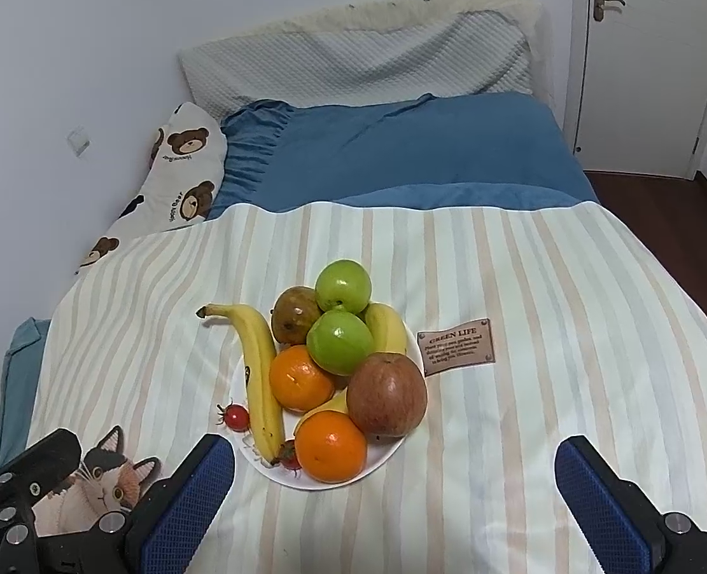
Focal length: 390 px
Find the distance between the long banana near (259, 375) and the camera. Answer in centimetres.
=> That's 38.7 centimetres.
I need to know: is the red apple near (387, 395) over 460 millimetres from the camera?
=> no
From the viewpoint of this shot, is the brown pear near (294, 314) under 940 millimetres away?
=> yes
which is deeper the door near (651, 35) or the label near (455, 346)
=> The door is more distant.
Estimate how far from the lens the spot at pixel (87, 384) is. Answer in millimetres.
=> Roughly 440 millimetres from the viewpoint.
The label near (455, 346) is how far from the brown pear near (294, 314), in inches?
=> Roughly 6.3 inches.
